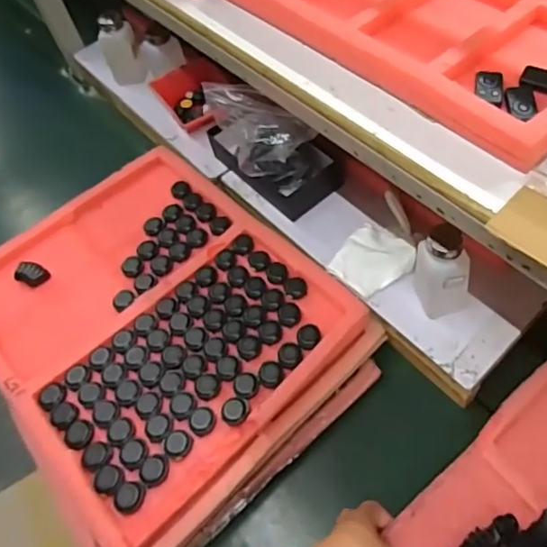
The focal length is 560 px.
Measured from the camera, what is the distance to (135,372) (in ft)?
2.326

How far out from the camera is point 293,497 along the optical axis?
694 mm

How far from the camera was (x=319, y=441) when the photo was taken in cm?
71.1

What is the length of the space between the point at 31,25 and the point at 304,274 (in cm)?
96.1

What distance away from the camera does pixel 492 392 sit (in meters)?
0.699

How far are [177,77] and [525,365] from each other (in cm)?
72.1

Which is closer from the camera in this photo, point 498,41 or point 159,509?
point 498,41

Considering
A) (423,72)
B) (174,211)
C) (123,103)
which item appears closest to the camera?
(423,72)

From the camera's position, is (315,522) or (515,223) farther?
(315,522)

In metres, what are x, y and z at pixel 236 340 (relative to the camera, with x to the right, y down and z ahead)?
(-0.042, 0.078, 0.711)

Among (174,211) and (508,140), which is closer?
(508,140)

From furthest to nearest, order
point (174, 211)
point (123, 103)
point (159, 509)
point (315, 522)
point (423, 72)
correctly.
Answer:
point (123, 103)
point (174, 211)
point (315, 522)
point (159, 509)
point (423, 72)

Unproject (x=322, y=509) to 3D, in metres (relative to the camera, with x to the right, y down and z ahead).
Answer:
(0.061, 0.274, 0.698)

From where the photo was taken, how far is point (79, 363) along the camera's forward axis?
0.723m

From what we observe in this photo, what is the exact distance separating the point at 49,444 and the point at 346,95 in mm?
506

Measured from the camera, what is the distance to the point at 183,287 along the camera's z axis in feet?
2.519

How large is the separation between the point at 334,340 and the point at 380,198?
0.768 feet

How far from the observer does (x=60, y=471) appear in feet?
2.204

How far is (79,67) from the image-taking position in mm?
1116

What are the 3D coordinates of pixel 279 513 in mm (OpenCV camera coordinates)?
(11, 271, 687)

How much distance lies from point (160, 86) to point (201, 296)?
417 mm

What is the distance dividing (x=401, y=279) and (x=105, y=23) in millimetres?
668

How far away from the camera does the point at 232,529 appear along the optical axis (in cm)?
67.1
